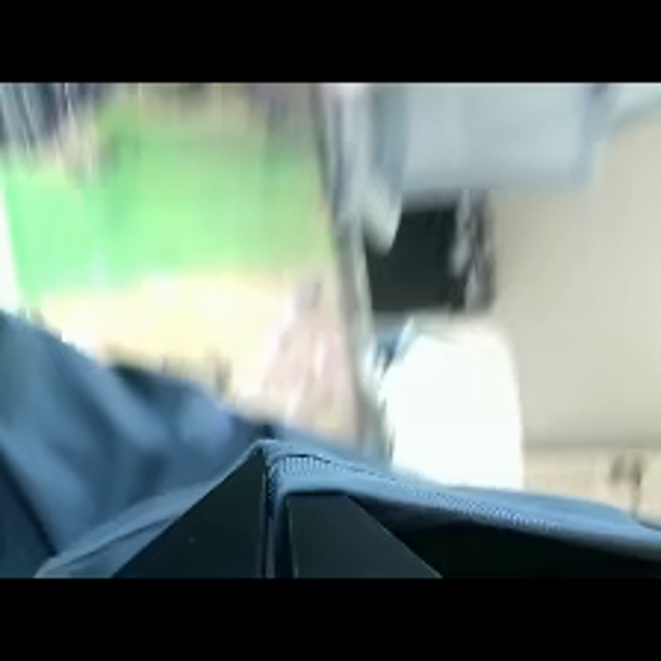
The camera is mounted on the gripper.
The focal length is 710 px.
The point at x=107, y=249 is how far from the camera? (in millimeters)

The depth is 537 millimeters.

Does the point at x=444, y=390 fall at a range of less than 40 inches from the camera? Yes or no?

no

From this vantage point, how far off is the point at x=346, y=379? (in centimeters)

Somewhere near 86.0 centimeters.

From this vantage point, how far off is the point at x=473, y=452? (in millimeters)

I'd estimate 1295 millimeters.

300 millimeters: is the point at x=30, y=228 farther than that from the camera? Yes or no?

yes

